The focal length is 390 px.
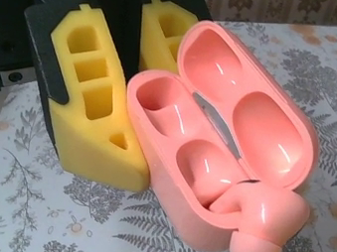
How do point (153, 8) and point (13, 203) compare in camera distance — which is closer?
point (153, 8)

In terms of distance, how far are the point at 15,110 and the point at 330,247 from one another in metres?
0.375

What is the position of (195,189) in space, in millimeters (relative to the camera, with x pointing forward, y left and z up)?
(110, -8, -18)

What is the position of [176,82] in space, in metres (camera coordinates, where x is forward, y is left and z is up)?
(0.129, -0.003, 0.014)

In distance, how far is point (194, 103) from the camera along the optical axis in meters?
0.123

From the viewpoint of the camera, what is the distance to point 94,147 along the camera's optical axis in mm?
123

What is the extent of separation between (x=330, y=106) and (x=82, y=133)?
46.2 centimetres

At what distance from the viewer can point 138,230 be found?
0.357m

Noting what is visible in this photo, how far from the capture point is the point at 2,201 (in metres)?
0.373

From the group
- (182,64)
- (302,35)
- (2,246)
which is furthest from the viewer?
(302,35)

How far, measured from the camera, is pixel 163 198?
0.391ft

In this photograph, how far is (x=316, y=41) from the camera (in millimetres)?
645

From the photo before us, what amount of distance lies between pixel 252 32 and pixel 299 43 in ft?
0.267

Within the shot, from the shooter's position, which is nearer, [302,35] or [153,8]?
[153,8]

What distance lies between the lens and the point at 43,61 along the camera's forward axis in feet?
0.417

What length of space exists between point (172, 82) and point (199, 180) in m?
0.035

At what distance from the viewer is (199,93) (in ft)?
0.398

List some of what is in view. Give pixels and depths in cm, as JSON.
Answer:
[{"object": "earbud", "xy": [266, 223], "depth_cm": 8.7}, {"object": "case", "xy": [191, 163], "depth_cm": 11.4}]
